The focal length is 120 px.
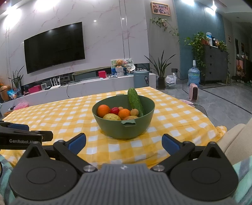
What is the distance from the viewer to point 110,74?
85.60 inches

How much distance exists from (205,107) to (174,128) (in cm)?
137.1

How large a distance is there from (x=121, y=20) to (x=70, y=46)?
102.7 cm

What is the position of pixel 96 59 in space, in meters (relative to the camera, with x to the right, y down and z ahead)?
(-0.513, -0.855, 1.977)

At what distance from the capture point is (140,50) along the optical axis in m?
2.076

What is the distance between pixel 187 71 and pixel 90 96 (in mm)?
2508

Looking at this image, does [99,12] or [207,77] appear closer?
[99,12]

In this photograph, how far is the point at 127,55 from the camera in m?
2.066

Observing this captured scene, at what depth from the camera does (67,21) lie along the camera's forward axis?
1.568 metres

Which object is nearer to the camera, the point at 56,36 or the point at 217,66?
the point at 56,36

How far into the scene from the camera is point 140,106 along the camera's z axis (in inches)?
15.25

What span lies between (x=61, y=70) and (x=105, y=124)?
208.0cm

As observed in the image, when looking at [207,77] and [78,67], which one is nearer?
[78,67]

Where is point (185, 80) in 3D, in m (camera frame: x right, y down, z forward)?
(1.446, -0.613, 2.493)

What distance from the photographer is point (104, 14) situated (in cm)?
166.5

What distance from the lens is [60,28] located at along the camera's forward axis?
1.516 metres

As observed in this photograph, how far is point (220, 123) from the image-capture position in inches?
37.91

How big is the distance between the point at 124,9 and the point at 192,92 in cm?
191.4

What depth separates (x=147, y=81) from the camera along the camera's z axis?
1799mm

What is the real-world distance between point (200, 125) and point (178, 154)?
1.194ft

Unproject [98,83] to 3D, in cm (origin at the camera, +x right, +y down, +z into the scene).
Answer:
(-42.2, -38.1, 188.9)
